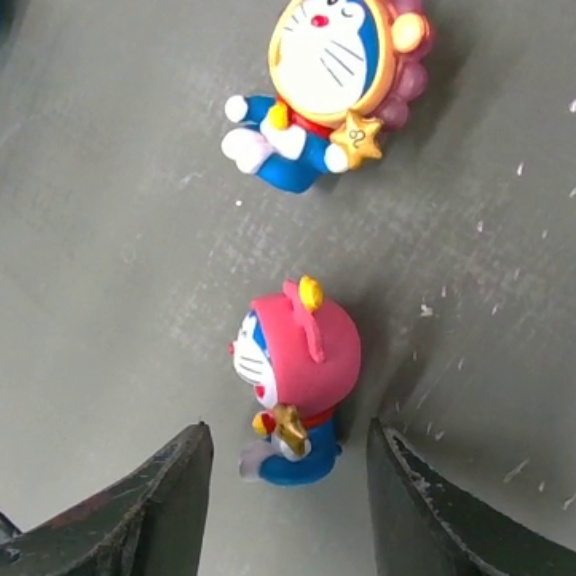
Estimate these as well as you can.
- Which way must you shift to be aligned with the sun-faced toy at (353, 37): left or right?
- Right.
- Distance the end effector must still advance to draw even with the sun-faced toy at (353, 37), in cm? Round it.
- 4 cm.
